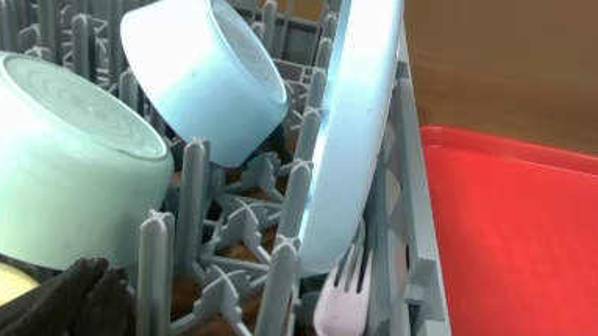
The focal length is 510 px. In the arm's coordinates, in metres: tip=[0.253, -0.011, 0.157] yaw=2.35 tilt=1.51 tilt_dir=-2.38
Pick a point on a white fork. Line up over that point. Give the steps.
White fork: at (339, 299)
Going straight down, the gripper lands: below the picture
Error right in the picture ≈ 0.020 m
Error up in the picture ≈ 0.105 m
Picture right, in the arm's axes = (cos(yaw), sin(yaw)) = (cos(2.35), sin(2.35)) = (-0.703, 0.711)
Picture up, in the arm's axes = (-sin(yaw), cos(yaw)) = (-0.711, -0.703)
Move = error right × picture right + error up × picture up = 0.020 × (-0.703, 0.711) + 0.105 × (-0.711, -0.703) = (-0.089, -0.060) m
New position = tip + move = (0.253, -0.011) + (-0.089, -0.060) = (0.164, -0.071) m
Distance to move = √((-0.089)² + (-0.060)²) = 0.107 m
Lined up to begin with (within 0.02 m)? 0.107 ≥ 0.02, so no
